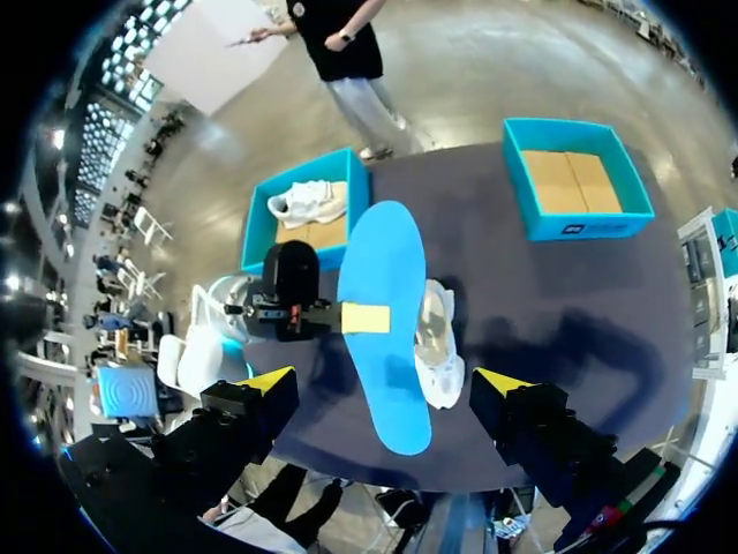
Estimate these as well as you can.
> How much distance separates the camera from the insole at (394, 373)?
20.7 centimetres
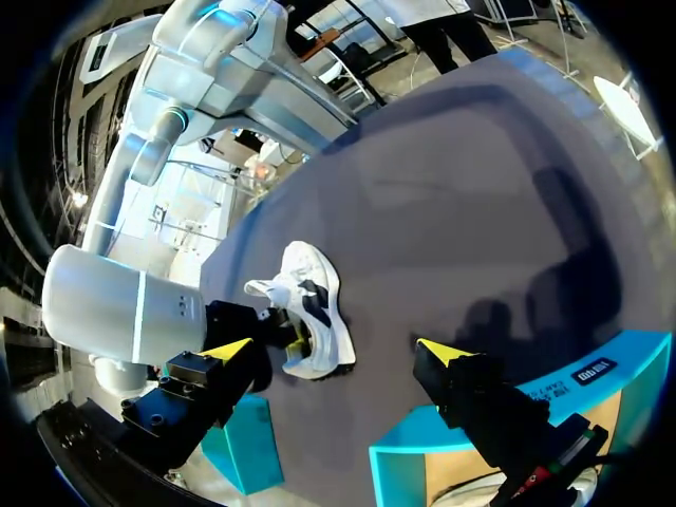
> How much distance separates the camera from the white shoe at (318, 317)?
37.0 centimetres
